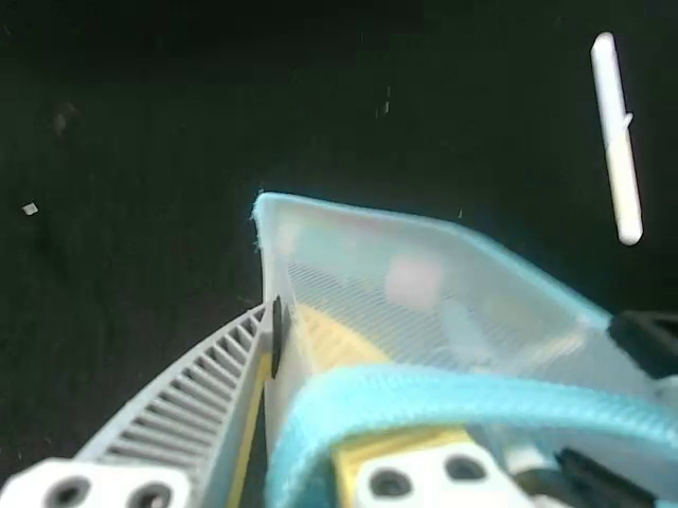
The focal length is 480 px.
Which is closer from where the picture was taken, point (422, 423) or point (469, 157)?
point (422, 423)

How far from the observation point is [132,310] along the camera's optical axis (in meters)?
0.294

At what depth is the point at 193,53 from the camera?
0.358 m

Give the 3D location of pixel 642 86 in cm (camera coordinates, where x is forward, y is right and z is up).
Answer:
(34.9, 22.8, 11.7)

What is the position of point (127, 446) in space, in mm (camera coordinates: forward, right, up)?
(81, -33, -33)

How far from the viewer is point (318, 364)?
0.106 m

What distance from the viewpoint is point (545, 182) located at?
12.68 inches

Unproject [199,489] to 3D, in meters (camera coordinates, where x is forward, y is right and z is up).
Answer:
(0.075, -0.020, -0.037)

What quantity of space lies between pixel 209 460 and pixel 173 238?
9.67 inches

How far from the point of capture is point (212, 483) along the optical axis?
0.259ft

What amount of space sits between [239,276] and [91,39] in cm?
21.8

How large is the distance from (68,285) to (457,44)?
31.5 cm

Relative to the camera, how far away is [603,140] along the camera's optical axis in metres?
0.333

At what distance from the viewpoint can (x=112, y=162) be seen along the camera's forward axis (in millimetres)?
329

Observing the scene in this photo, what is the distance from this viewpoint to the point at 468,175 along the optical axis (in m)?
0.321

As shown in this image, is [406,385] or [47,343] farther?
[47,343]

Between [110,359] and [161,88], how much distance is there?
0.192 meters

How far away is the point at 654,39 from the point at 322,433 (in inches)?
16.47

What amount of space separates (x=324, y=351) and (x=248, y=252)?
0.200 meters

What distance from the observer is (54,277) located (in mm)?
301
